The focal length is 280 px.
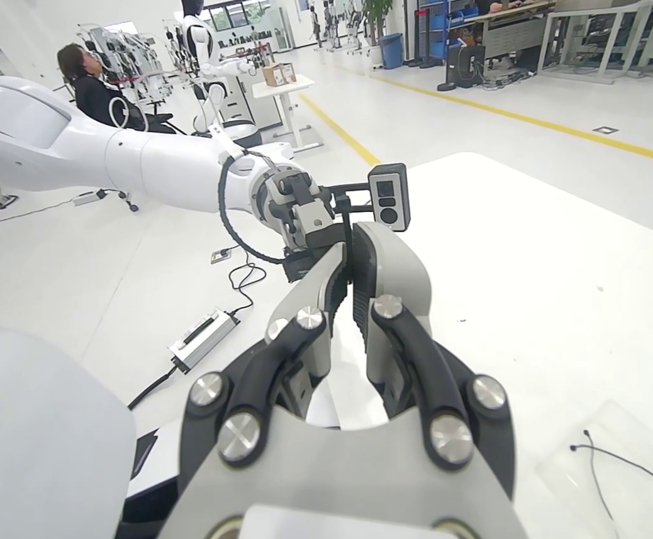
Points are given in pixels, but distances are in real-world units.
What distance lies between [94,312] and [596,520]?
212.0 cm

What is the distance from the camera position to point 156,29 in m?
4.619

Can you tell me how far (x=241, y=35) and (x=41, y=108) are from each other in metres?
6.300

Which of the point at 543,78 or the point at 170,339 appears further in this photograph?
the point at 543,78

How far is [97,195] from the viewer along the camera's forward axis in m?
2.975

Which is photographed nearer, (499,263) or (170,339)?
(499,263)

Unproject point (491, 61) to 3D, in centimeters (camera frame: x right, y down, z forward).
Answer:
(217.7, -273.5, 322.2)

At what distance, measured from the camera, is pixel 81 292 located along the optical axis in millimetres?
1904

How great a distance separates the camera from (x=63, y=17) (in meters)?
4.324

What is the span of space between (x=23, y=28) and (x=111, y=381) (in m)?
6.192

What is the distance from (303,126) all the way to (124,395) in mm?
3113

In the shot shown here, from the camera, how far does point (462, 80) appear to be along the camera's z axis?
3.085 m

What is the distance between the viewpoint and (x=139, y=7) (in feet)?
14.550

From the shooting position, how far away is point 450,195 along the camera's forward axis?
0.625 m

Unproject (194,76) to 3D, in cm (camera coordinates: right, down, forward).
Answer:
(-120.4, -178.4, 249.4)

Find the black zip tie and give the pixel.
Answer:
(348, 231)

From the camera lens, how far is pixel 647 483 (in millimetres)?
252

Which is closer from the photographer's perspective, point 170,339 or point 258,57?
point 170,339

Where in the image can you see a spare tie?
(597, 483)
